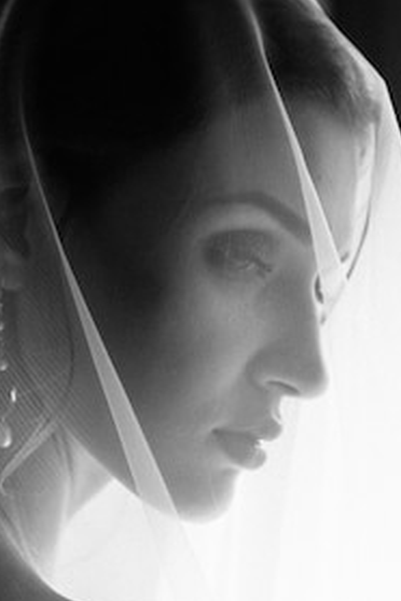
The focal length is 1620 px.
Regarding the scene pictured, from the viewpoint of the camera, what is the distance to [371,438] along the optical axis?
80 cm

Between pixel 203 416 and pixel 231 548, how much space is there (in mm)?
168

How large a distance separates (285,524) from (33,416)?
6.5 inches

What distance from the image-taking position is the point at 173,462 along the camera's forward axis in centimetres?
73

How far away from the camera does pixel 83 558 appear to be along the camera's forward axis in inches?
34.1

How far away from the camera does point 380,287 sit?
0.82m

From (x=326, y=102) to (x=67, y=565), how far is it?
30cm

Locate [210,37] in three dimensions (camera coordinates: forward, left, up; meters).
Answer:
(0.73, 0.00, 0.12)

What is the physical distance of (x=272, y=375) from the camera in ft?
2.39

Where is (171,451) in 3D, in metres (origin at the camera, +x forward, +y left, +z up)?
(0.73, 0.01, -0.07)

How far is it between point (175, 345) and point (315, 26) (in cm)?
17

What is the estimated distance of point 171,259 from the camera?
71cm

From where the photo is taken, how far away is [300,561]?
32.2 inches

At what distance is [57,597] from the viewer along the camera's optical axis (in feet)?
2.05

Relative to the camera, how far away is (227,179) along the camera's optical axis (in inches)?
27.9

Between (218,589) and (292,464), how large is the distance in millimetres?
101

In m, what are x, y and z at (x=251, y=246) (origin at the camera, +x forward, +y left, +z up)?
(0.71, -0.02, 0.02)

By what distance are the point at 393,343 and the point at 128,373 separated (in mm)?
158
